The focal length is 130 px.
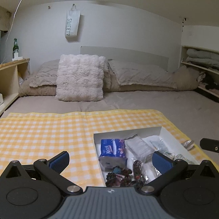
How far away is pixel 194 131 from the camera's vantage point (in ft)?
1.941

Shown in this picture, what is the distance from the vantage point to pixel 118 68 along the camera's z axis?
1.146m

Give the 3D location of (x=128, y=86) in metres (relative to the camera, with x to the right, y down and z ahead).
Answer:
(0.168, -0.209, 1.120)

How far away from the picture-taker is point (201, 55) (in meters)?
1.196

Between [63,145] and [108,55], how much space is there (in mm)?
1144

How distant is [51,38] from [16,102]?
2.440 feet

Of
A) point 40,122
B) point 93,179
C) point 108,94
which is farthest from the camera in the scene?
point 108,94

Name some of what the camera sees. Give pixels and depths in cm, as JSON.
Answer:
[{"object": "shallow white box", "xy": [127, 133], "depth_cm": 50.1}, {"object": "blue flowered tissue pack", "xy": [112, 150], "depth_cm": 35.9}, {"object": "fluffy white cushion", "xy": [79, 78], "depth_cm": 85.1}, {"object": "crumpled foil scrap", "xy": [187, 143], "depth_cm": 46.1}, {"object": "yellow checked cloth", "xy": [43, 134], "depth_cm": 49.4}]

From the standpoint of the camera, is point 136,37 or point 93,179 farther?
point 136,37

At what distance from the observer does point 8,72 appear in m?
0.767

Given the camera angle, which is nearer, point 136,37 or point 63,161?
point 63,161

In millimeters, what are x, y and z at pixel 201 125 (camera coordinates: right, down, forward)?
(590, 89, 647)

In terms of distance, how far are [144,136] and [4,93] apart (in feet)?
3.756

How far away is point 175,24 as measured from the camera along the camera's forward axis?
50.82 inches

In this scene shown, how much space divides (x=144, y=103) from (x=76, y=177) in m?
0.718

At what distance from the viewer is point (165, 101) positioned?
0.966 metres

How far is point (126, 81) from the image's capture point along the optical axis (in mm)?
1090

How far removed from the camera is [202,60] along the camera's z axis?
1183 mm
